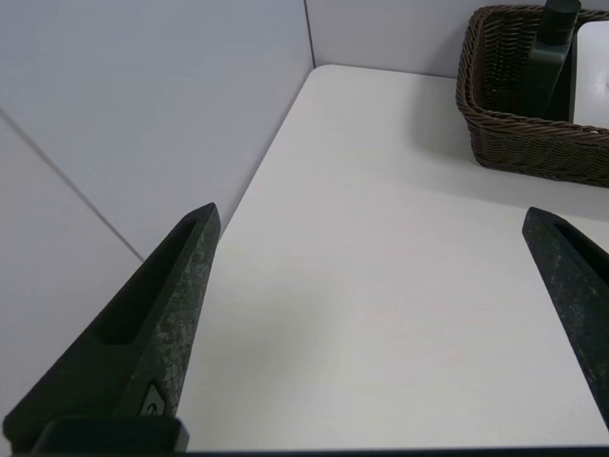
How far is point (x=383, y=297) located from point (x=446, y=254)? (in millimetres) Around 79 mm, point to point.
What's the depth to point (x=383, y=297)? (in millimetres) 386 mm.
Is point (x=140, y=33) further away from the camera than point (x=446, y=254)? (Y/N) N.
Quick one: point (x=225, y=103) or point (x=92, y=370), which is farther out from the camera? Probably point (x=225, y=103).
Depth reading at point (x=299, y=294)? (in millimetres) That's 403 mm.
